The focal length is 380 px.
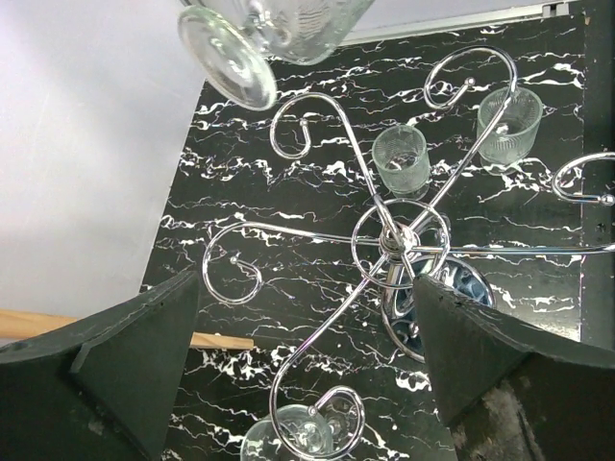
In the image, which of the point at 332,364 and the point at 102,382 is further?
the point at 332,364

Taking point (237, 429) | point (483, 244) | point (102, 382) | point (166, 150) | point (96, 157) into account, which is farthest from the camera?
point (166, 150)

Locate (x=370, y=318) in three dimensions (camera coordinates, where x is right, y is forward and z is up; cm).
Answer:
(8.8, 53.6, -12.1)

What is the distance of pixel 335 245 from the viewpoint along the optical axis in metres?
0.591

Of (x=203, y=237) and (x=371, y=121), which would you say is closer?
(x=371, y=121)

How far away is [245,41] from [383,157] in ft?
1.211

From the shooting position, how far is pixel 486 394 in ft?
0.286

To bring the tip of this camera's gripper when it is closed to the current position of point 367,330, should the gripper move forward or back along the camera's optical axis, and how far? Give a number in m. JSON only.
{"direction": "forward", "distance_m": 0.382}

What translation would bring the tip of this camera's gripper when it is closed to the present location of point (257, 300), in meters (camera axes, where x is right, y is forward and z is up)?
(-0.083, 0.466, -0.089)

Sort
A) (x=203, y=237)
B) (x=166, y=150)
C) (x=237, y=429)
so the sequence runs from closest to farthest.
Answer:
1. (x=237, y=429)
2. (x=203, y=237)
3. (x=166, y=150)

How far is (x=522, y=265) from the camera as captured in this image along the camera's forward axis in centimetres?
48.2

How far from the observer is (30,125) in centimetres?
52.6

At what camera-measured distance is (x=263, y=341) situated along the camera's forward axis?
588 mm

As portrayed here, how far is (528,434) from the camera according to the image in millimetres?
72

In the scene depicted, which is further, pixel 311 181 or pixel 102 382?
pixel 311 181

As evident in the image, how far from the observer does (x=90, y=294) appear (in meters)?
0.628

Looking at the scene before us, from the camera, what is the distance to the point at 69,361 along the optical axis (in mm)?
68

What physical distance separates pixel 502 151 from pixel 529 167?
96 millimetres

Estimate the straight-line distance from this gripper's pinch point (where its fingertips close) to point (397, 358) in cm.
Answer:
40.5

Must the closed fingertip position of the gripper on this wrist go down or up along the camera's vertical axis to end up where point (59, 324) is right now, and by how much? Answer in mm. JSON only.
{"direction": "down", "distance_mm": 56}

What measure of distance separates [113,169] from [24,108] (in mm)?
158

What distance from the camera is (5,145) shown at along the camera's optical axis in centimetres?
50.0

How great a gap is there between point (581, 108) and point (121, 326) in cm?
63.0

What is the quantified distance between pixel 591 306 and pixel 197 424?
0.574 m

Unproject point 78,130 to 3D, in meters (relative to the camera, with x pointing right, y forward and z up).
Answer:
(-0.365, 0.587, 0.164)

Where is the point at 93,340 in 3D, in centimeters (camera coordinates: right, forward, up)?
(-4.6, 7.9, -2.3)

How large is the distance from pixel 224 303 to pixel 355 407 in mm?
270
